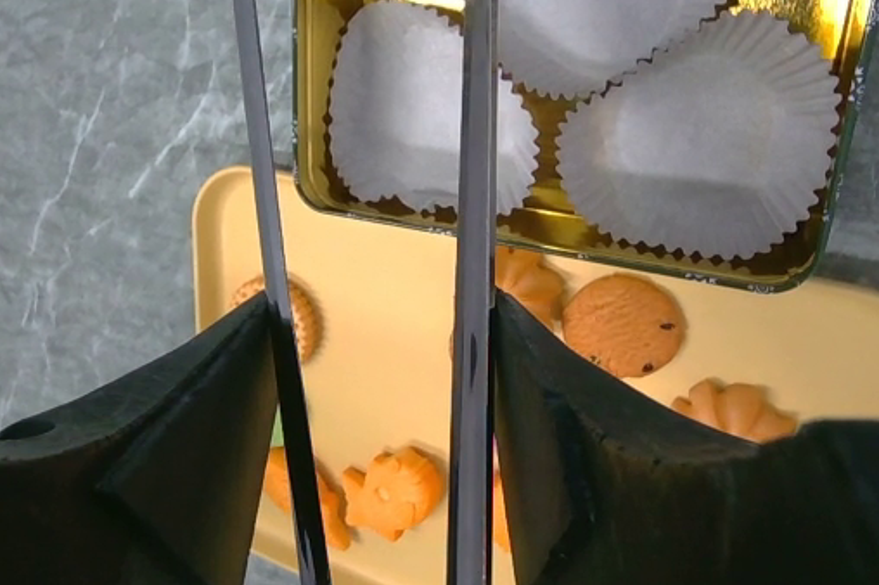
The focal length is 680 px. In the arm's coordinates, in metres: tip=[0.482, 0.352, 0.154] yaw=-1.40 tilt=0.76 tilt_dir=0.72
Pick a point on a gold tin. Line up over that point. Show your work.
Gold tin: pixel (831, 0)
Where the gripper would land: (530, 205)
Gap right in the image ≈ 0.085 m
Gap up in the image ≈ 0.068 m
Image right, in the arm's axes = (cos(yaw), sin(yaw)) = (cos(-1.40), sin(-1.40)) = (0.170, -0.985)
Image up, in the arm's axes = (-sin(yaw), cos(yaw)) = (0.985, 0.170)
Move = gap right × image right + gap up × image up = 0.085 × (0.170, -0.985) + 0.068 × (0.985, 0.170) = (0.081, -0.072) m
Target = tip + move = (0.482, 0.352) + (0.081, -0.072) = (0.563, 0.280) m
Length of the move = √(0.081² + (-0.072)²) = 0.108 m
Lined up already (within 0.02 m)? 0.108 ≥ 0.02, so no
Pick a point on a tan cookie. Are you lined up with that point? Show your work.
Tan cookie: pixel (623, 321)
Where the gripper would land: (530, 205)
Gap right in the image ≈ 0.032 m
Gap up in the image ≈ -0.044 m
Image right, in the arm's axes = (cos(yaw), sin(yaw)) = (cos(-1.40), sin(-1.40)) = (0.170, -0.985)
Image up, in the arm's axes = (-sin(yaw), cos(yaw)) = (0.985, 0.170)
Move = gap right × image right + gap up × image up = 0.032 × (0.170, -0.985) + (-0.044) × (0.985, 0.170) = (-0.038, -0.039) m
Target = tip + move = (0.482, 0.352) + (-0.038, -0.039) = (0.444, 0.313) m
Length of the move = √((-0.038)² + (-0.039)²) = 0.054 m
Lined up (within 0.02 m)? 0.054 ≥ 0.02, so no
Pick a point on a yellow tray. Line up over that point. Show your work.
Yellow tray: pixel (841, 353)
Where the gripper would land: (530, 205)
Gap right in the image ≈ 0.104 m
Gap up in the image ≈ -0.046 m
Image right, in the arm's axes = (cos(yaw), sin(yaw)) = (cos(-1.40), sin(-1.40)) = (0.170, -0.985)
Image up, in the arm's axes = (-sin(yaw), cos(yaw)) = (0.985, 0.170)
Move = gap right × image right + gap up × image up = 0.104 × (0.170, -0.985) + (-0.046) × (0.985, 0.170) = (-0.028, -0.110) m
Target = tip + move = (0.482, 0.352) + (-0.028, -0.110) = (0.454, 0.242) m
Length of the move = √((-0.028)² + (-0.110)²) = 0.114 m
Lined up already (within 0.02 m)? 0.114 ≥ 0.02, so no
